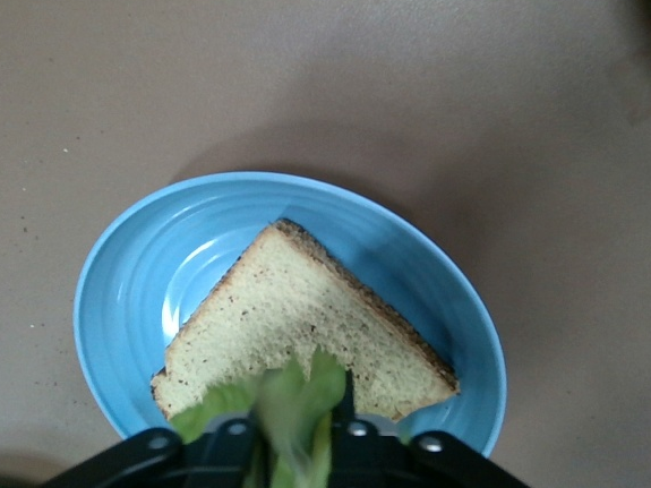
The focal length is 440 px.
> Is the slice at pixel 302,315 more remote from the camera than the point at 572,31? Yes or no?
yes
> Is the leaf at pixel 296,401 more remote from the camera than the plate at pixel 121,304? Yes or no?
no
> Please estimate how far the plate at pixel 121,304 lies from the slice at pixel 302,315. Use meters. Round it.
0.09 meters
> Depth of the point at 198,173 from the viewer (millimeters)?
194 millimeters
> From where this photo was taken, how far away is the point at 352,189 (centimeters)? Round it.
18 centimeters
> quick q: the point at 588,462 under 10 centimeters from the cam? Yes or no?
no
